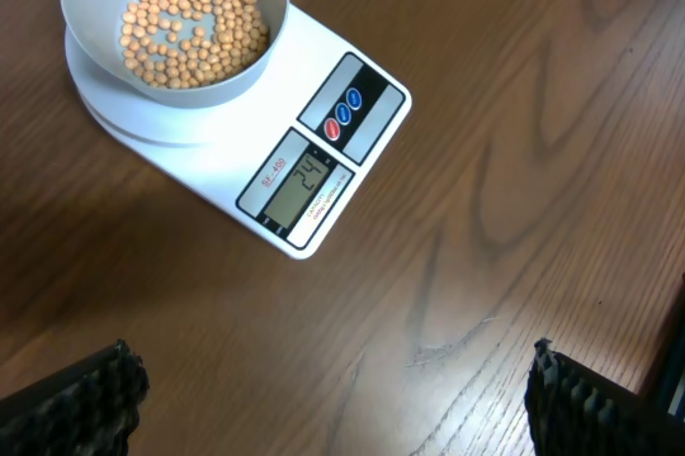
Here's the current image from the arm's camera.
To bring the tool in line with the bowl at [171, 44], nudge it left.
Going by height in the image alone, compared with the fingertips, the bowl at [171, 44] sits higher.
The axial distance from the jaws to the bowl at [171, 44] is 0.205 m.
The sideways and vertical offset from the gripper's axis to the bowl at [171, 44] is 0.103 m left and 0.063 m up.
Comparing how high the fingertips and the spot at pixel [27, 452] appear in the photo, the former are higher.
